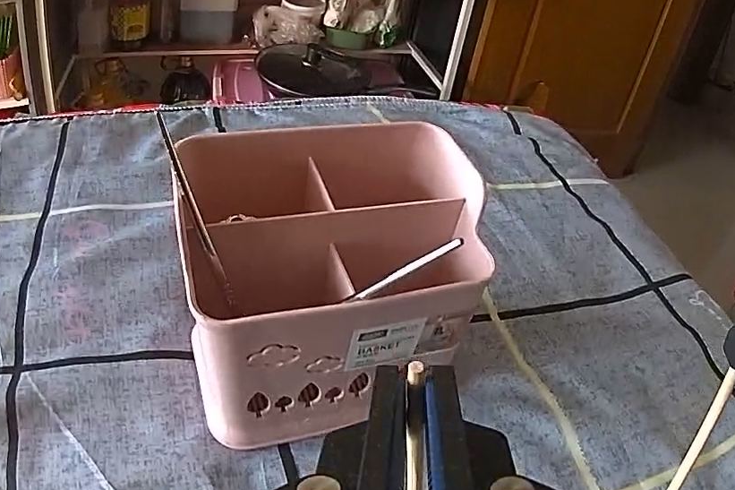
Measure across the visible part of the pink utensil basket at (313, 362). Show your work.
True size ≈ 15.2 cm
Edge pixels: (188, 296), (493, 259)
Size in the image = √((493 - 188)² + (296 - 259)²) = 307 px
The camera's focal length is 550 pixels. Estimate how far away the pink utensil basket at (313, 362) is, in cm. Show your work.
Distance from the camera = focal length × true size / size in the image = 550 × 15.2 / 307 = 27.2 cm
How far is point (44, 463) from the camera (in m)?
0.235
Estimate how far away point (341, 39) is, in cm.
148.2
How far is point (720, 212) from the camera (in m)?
2.135
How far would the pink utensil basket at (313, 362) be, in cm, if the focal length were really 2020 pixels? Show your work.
Distance from the camera = focal length × true size / size in the image = 2020 × 15.2 / 307 = 100.0 cm
